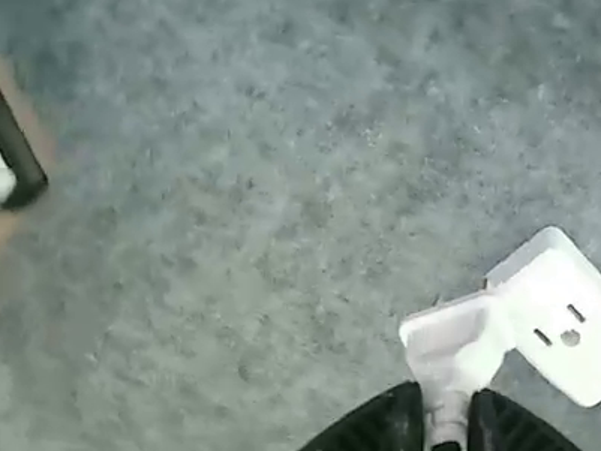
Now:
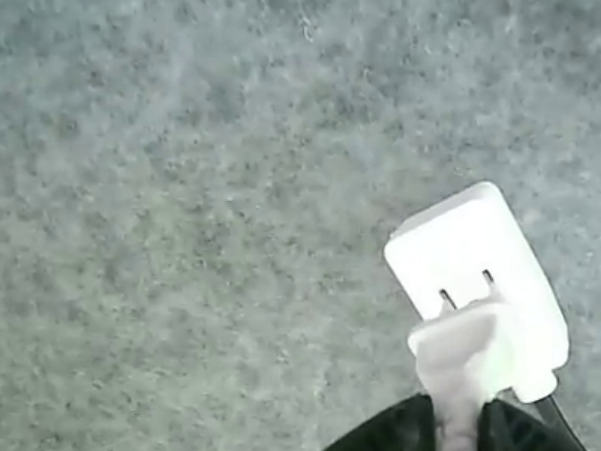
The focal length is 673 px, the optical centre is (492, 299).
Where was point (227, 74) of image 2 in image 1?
[311, 190]
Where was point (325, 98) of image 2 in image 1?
[397, 189]
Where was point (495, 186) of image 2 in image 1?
[558, 229]
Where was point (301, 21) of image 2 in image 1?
[364, 133]
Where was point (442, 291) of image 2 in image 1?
[536, 329]
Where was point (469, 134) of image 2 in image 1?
[527, 189]
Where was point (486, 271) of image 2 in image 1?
[570, 306]
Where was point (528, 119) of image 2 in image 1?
[575, 165]
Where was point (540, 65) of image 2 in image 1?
[575, 119]
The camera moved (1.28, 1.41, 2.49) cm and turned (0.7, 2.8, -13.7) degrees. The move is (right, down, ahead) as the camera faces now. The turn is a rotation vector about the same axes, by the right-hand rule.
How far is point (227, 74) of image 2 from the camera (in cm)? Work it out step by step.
Same point in image 1: (311, 190)
Lens distortion: small
Corrected for the turn = (311, 190) rotated by (-0.7, -2.8, 13.7) degrees = (307, 153)
Parallax in x = 307 − 227 = 80 px
Pixels from centre = 307 − 492 = -185 px
Depth = (focal length × move right − pixels from centre × move ahead) ÷ parallax = (673 × 1.28 − (-185) × 2.49) ÷ 80 = (861.44 − (-460.65)) ÷ 80 = 1322.09 ÷ 80 = 16.5 cm
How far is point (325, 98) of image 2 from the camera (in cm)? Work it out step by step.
Same point in image 1: (397, 189)
Lens distortion: small
Corrected for the turn = (397, 189) rotated by (-0.7, -2.8, 13.7) degrees = (392, 173)
Parallax in y = 173 − 98 = 75 px
Pixels from centre = 173 − 299 = -126 px
Depth = (focal length × move down − pixels from centre × move ahead) ÷ parallax = (673 × 1.41 − (-126) × 2.49) ÷ 75 = (948.93 − (-313.74)) ÷ 75 = 1262.67 ÷ 75 = 16.8 cm
